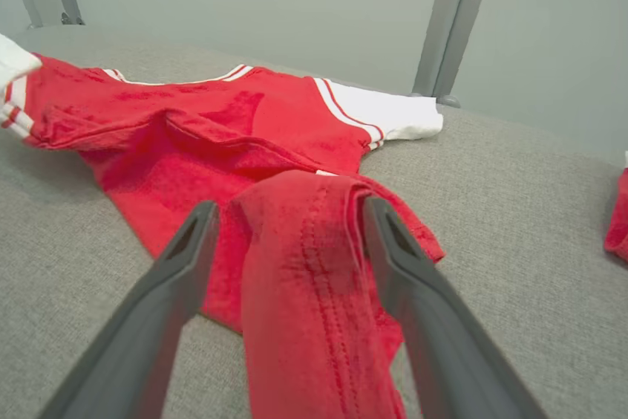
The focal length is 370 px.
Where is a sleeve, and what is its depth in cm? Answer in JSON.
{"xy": [392, 116], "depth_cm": 30.7}
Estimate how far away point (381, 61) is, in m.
0.674
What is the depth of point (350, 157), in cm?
25.9
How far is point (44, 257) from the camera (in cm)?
21.0
